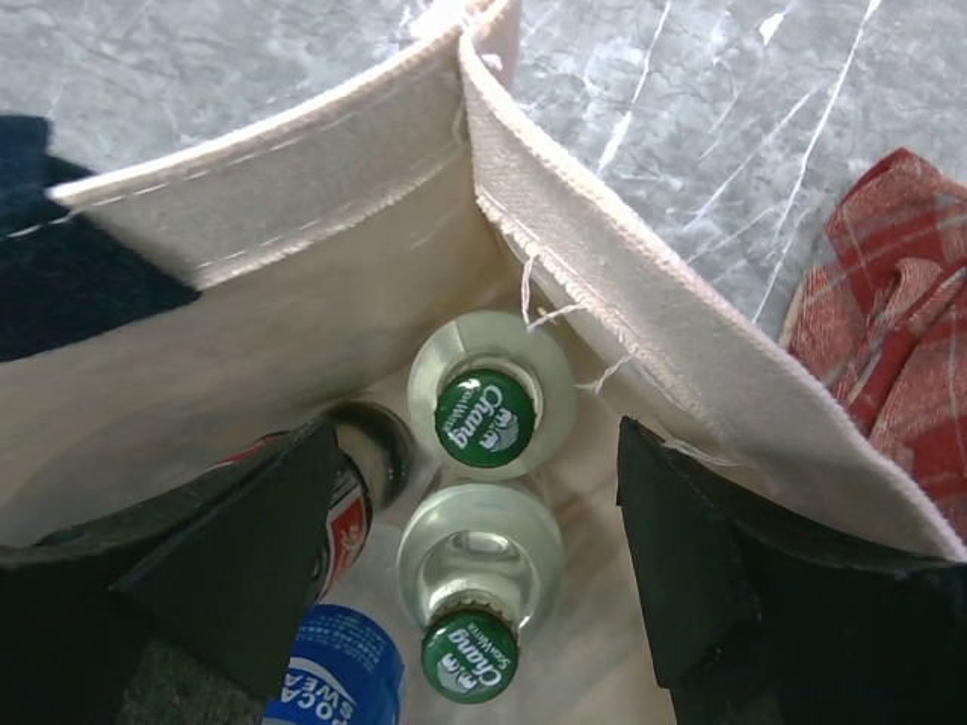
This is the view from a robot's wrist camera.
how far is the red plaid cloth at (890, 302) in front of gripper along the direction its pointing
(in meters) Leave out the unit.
0.129
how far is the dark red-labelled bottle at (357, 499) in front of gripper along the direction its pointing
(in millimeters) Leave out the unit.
16
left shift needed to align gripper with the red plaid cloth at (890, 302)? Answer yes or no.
No
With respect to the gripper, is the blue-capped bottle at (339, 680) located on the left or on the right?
left
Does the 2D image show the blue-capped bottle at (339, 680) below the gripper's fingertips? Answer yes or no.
Yes
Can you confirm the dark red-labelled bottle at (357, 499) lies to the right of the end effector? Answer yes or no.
No
